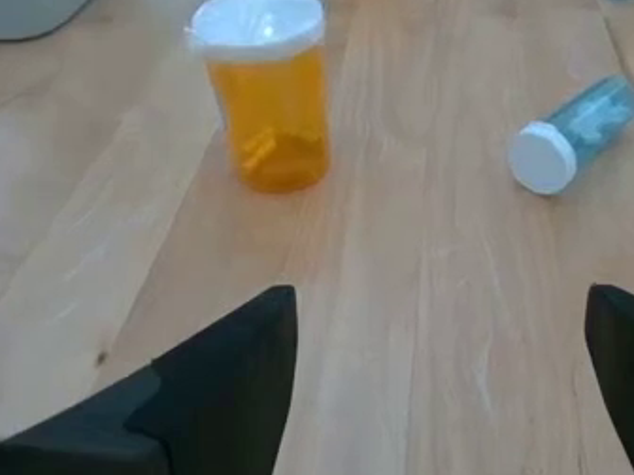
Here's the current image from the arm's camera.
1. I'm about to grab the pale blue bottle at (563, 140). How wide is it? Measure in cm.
Around 2.4 cm
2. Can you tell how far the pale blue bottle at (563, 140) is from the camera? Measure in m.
Around 0.220 m
